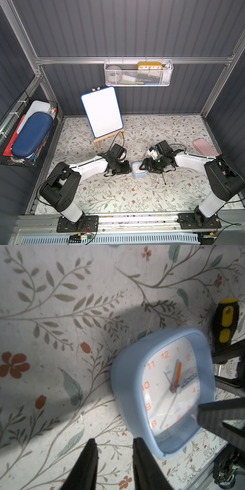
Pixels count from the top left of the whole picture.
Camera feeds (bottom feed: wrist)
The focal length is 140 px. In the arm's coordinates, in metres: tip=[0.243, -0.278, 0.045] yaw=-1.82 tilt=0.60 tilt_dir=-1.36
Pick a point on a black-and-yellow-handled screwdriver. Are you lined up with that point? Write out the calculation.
Black-and-yellow-handled screwdriver: at (225, 325)
Spot straight below the gripper: (94, 421)
Offset right in the picture ~ 0.168 m
Offset up in the picture ~ 0.080 m
Picture right, in the arm's axes = (cos(yaw), sin(yaw)) = (cos(-1.82), sin(-1.82)) = (-0.247, -0.969)
Picture up, in the arm's axes = (-sin(yaw), cos(yaw)) = (0.969, -0.247)
Move = offset right * picture right + offset up * picture up = 0.168 * (-0.247, -0.969) + 0.080 * (0.969, -0.247) = (0.036, -0.183) m
Target = tip + move = (0.243, -0.278) + (0.036, -0.183) = (0.279, -0.461) m
Distance to move = sqrt(0.036**2 + (-0.183)**2) = 0.187 m
Lined up (within 0.02 m)? 0.187 >= 0.02, so no
